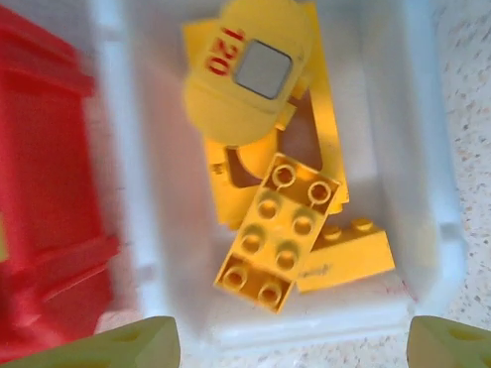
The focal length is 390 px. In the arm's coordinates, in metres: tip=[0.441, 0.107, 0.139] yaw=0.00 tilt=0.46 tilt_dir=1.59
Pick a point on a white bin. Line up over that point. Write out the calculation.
White bin: pixel (425, 148)
Spot straight below the gripper: (293, 271)
Gap right in the image: about 0.048 m
Gap up in the image: about 0.049 m
Image right, in the arm's axes = (cos(yaw), sin(yaw)) = (cos(0.00), sin(0.00)) = (1.000, 0.000)
Image up, in the arm's axes = (-sin(yaw), cos(yaw)) = (0.000, 1.000)
Move = gap right * image right + gap up * image up = 0.048 * (1.000, 0.000) + 0.049 * (0.000, 1.000) = (0.048, 0.049) m
Target = tip + move = (0.441, 0.107) + (0.048, 0.049) = (0.489, 0.156) m
Distance to move = sqrt(0.048^2 + 0.049^2) = 0.069 m
Already lined up (within 0.02 m)? 0.069 >= 0.02, so no
